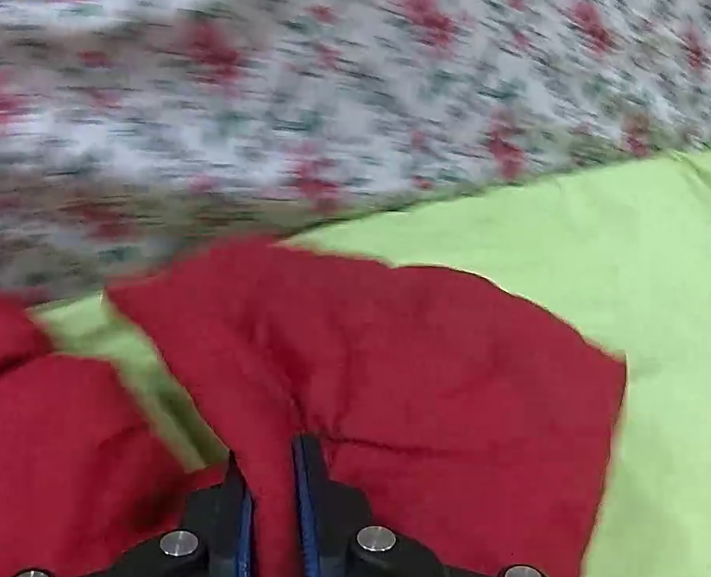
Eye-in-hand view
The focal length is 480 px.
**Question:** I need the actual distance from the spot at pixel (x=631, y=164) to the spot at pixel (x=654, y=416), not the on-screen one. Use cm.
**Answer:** about 20.9 centimeters

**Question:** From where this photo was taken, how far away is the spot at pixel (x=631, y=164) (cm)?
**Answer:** about 32.7 centimeters

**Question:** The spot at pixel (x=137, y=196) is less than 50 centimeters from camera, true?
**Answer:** yes

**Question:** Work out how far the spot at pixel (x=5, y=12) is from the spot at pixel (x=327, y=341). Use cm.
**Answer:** about 28.4 centimeters

